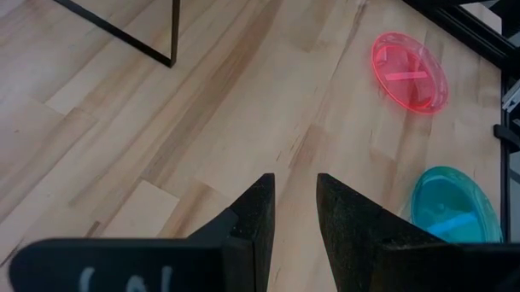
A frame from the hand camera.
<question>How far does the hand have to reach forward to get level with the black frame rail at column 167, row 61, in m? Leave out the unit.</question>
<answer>0.245</answer>
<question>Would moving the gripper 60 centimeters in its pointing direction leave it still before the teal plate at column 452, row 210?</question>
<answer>No.</answer>
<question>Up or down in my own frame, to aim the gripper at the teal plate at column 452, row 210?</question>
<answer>down</answer>
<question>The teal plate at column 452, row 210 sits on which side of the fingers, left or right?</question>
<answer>right</answer>
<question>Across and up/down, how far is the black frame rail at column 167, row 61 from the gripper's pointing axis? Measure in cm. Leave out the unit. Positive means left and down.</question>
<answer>[13.9, -3.3]</answer>
